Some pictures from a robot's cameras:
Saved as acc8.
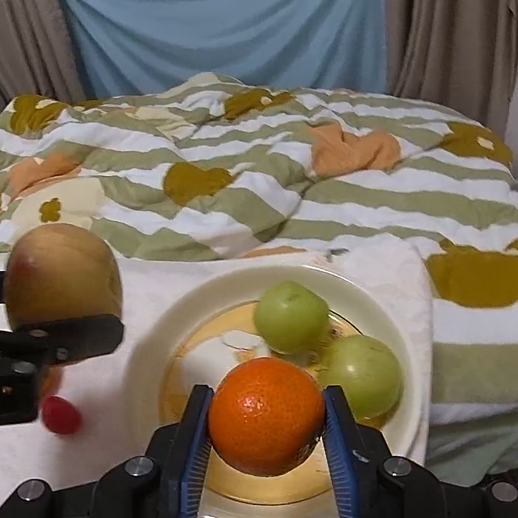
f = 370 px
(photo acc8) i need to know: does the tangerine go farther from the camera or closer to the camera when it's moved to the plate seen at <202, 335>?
farther
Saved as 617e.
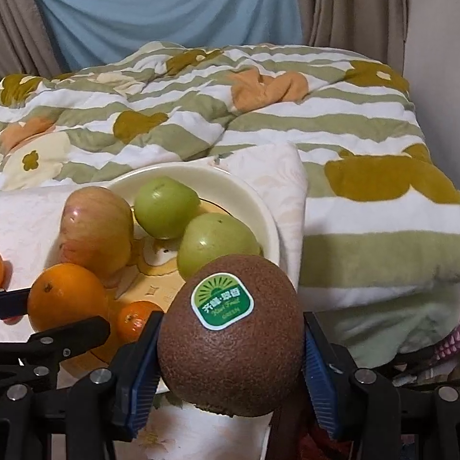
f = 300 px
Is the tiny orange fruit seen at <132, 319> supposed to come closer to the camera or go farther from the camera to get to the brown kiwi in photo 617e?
closer
